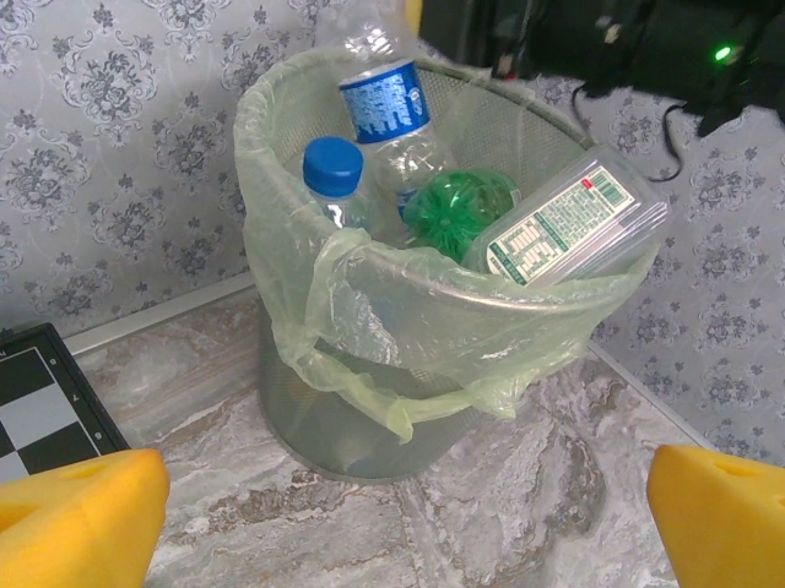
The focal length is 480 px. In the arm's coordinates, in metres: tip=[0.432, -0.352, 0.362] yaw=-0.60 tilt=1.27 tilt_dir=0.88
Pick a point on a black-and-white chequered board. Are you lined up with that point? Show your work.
Black-and-white chequered board: at (37, 410)
Going straight down, the gripper lands: below the image
Offset right in the image ≈ -0.203 m
Offset up in the image ≈ 0.154 m
Image right, in the arm's axes = (cos(yaw), sin(yaw)) = (cos(-0.60), sin(-0.60)) = (0.825, -0.565)
Image up, in the arm's axes = (-sin(yaw), cos(yaw)) = (0.565, 0.825)
Move = offset right × image right + offset up × image up = -0.203 × (0.825, -0.565) + 0.154 × (0.565, 0.825) = (-0.080, 0.242) m
Target = tip + move = (0.432, -0.352) + (-0.080, 0.242) = (0.352, -0.110) m
Distance to move = √((-0.080)² + 0.242²) = 0.255 m
Lined up (within 0.02 m)? 0.255 ≥ 0.02, so no
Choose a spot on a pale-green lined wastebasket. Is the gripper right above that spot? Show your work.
Pale-green lined wastebasket: at (369, 418)
Going straight down, the gripper lands: below the image
Offset right in the image ≈ 0.029 m
Offset up in the image ≈ 0.126 m
Image right, in the arm's axes = (cos(yaw), sin(yaw)) = (cos(-0.60), sin(-0.60)) = (0.825, -0.565)
Image up, in the arm's axes = (-sin(yaw), cos(yaw)) = (0.565, 0.825)
Move = offset right × image right + offset up × image up = 0.029 × (0.825, -0.565) + 0.126 × (0.565, 0.825) = (0.095, 0.088) m
Target = tip + move = (0.432, -0.352) + (0.095, 0.088) = (0.527, -0.264) m
Distance to move = √(0.095² + 0.088²) = 0.129 m
Lined up (within 0.02 m)? 0.129 ≥ 0.02, so no
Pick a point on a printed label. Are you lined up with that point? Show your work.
Printed label: at (570, 226)
Going straight down, the gripper lands: below the image
Offset right in the image ≈ 0.098 m
Offset up in the image ≈ 0.161 m
Image right, in the arm's axes = (cos(yaw), sin(yaw)) = (cos(-0.60), sin(-0.60)) = (0.825, -0.565)
Image up, in the arm's axes = (-sin(yaw), cos(yaw)) = (0.565, 0.825)
Move = offset right × image right + offset up × image up = 0.098 × (0.825, -0.565) + 0.161 × (0.565, 0.825) = (0.172, 0.077) m
Target = tip + move = (0.432, -0.352) + (0.172, 0.077) = (0.604, -0.275) m
Distance to move = √(0.172² + 0.077²) = 0.188 m
Lined up (within 0.02 m)? 0.188 ≥ 0.02, so no
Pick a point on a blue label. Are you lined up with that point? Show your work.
Blue label: at (386, 103)
Going straight down, the gripper lands: below the image
Offset right in the image ≈ 0.000 m
Offset up in the image ≈ 0.275 m
Image right, in the arm's axes = (cos(yaw), sin(yaw)) = (cos(-0.60), sin(-0.60)) = (0.825, -0.565)
Image up, in the arm's axes = (-sin(yaw), cos(yaw)) = (0.565, 0.825)
Move = offset right × image right + offset up × image up = 0.000 × (0.825, -0.565) + 0.275 × (0.565, 0.825) = (0.155, 0.227) m
Target = tip + move = (0.432, -0.352) + (0.155, 0.227) = (0.587, -0.125) m
Distance to move = √(0.155² + 0.227²) = 0.275 m
Lined up (within 0.02 m)? 0.275 ≥ 0.02, so no
